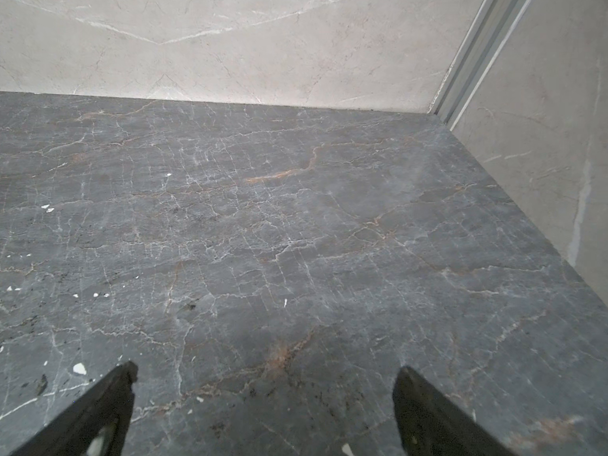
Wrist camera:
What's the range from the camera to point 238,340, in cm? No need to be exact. about 17 cm
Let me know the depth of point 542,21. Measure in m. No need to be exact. about 0.35 m
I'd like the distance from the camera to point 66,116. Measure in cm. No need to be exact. about 29 cm
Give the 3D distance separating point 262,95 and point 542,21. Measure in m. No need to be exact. about 0.34 m
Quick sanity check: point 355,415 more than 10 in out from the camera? no
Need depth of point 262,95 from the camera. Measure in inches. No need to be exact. about 16 in
